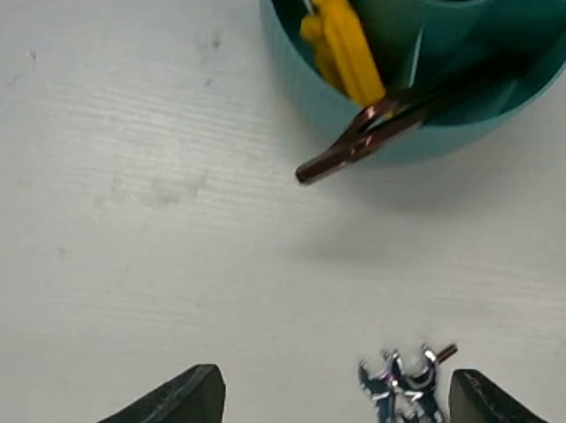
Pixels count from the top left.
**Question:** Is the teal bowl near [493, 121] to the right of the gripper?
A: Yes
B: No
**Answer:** A

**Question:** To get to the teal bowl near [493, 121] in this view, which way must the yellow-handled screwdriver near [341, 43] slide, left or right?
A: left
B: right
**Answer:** B

